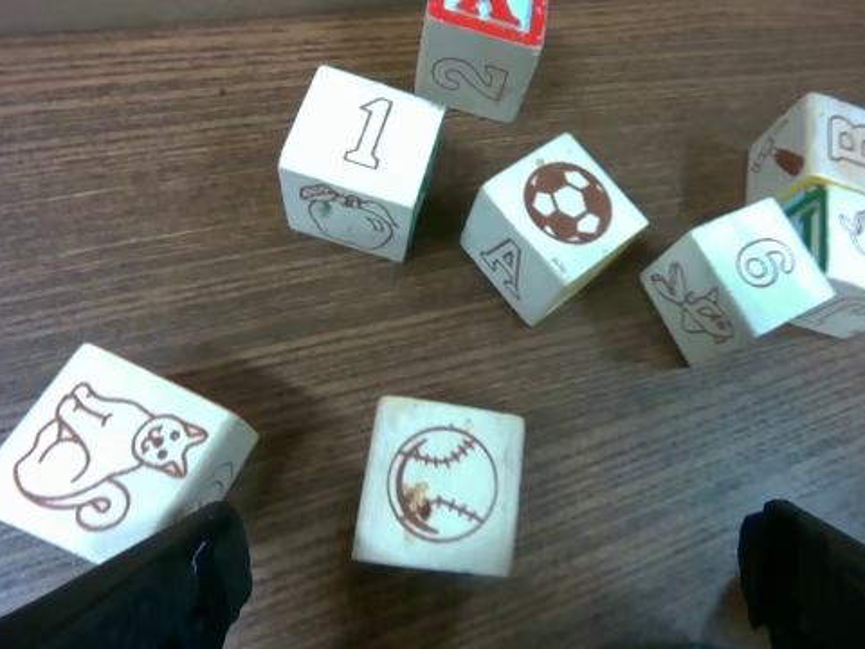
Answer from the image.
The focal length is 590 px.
> The red animal drawing seen at x=103, y=440 is the target. How far do I shift sideways and vertically to align? No need to be exact.
7 centimetres left / 1 centimetre up
> If I'm looking through this camera, how far away is the red animal drawing seen at x=103, y=440? No need to be exact.
~10 centimetres
